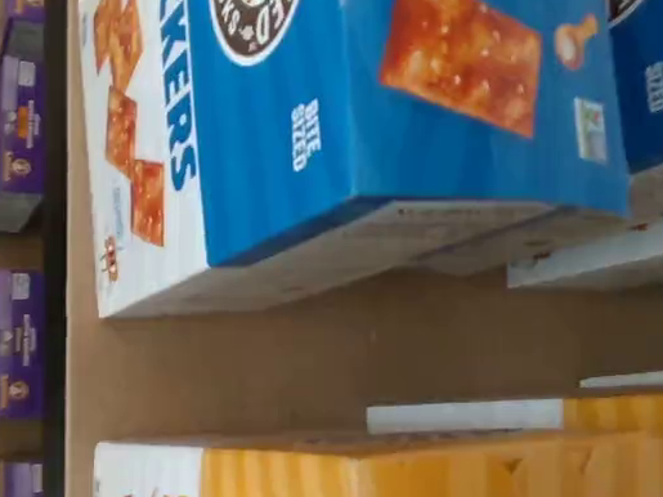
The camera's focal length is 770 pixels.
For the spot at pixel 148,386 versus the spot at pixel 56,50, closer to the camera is the spot at pixel 148,386.
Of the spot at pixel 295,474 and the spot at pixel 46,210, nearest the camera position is the spot at pixel 295,474.
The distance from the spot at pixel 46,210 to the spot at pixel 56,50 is 77 millimeters.
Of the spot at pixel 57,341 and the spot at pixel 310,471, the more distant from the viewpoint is the spot at pixel 57,341.
